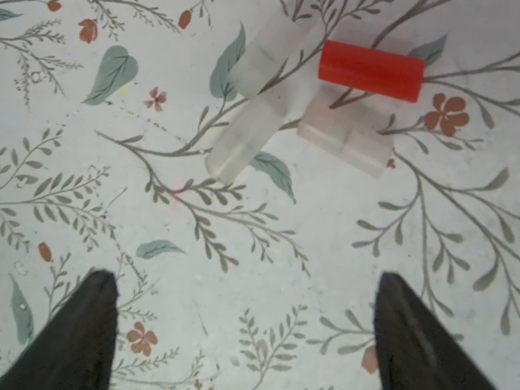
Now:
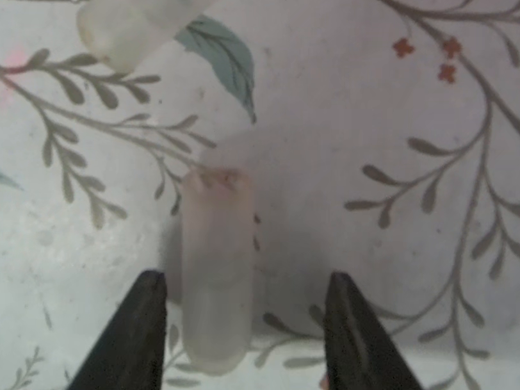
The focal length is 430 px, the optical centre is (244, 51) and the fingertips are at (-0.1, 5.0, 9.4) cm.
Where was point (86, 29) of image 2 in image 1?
[209, 166]
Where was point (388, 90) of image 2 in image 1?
[361, 176]
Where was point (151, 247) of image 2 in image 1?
[253, 281]
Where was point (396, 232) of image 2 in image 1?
[384, 259]
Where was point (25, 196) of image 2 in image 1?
[188, 257]
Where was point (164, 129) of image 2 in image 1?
[251, 212]
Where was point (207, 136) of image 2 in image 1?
[272, 213]
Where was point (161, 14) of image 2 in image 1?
[240, 154]
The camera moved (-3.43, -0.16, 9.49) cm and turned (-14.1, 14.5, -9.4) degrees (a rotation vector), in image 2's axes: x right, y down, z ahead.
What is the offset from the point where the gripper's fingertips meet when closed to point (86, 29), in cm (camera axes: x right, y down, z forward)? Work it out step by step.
In image 1: (209, 166)
Lens distortion: small, but non-square pixels can throw off triangulation
Depth by eye: about 8.4 cm
Right of the camera = (x - centre x) * depth / focal length = (86 - 244) * 8.4 / 430 = -3.1 cm
Down from the camera = (y - centre y) * depth / focal length = (29 - 51) * 8.4 / 430 = -0.4 cm
From the fingertips = (right, down, depth) - fingertips = (-3.1, -0.4, 8.4) - (-0.1, 5.0, 9.4) = (-3.0, -5.4, -1.0) cm
Between the fingers? no
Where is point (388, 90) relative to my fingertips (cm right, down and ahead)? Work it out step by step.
In image 1: (361, 176)
Lens distortion: small
Without the rotation = (361, 176) rotated by (14.1, -14.5, 9.4) degrees = (235, 72)
Disparity in x = 235 - 388 = -153 px
Pixels from centre = 235 - 244 = -9 px
Depth = (focal length * move right - pixels from centre * move ahead) / disparity = (430 * (-3.43) - (-9) * 9.49) / (-153) = (-1474.9 - (-85.41)) / (-153) = -1389.49 / (-153) = 9.1 cm
Right of the camera = (x - centre x) * depth / focal length = (388 - 244) * 9.1 / 430 = 3.0 cm
Down from the camera = (y - centre y) * depth / focal length = (90 - 51) * 9.1 / 430 = 0.8 cm
From the fingertips = (right, down, depth) - fingertips = (3.0, 0.8, 9.1) - (-0.1, 5.0, 9.4) = (3.1, -4.2, -0.3) cm
Between the fingers? no
